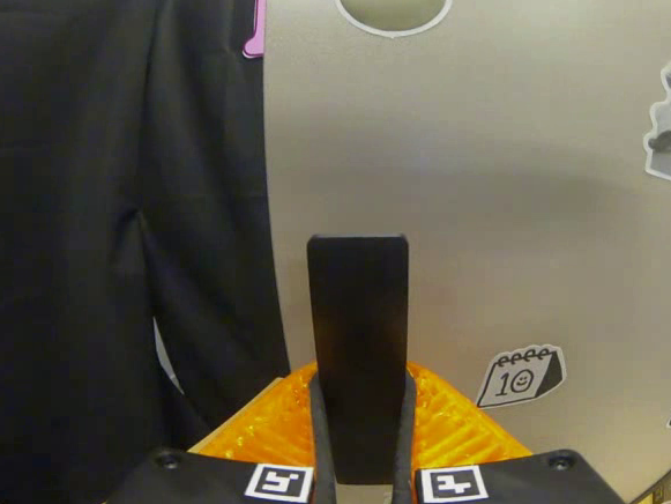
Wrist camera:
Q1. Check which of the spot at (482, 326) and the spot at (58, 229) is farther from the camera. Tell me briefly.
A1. The spot at (58, 229) is the farther one.

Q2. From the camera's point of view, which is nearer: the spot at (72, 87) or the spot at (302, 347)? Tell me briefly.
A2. Looks like the spot at (302, 347).

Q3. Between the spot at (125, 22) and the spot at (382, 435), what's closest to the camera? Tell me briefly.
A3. That's the spot at (382, 435).

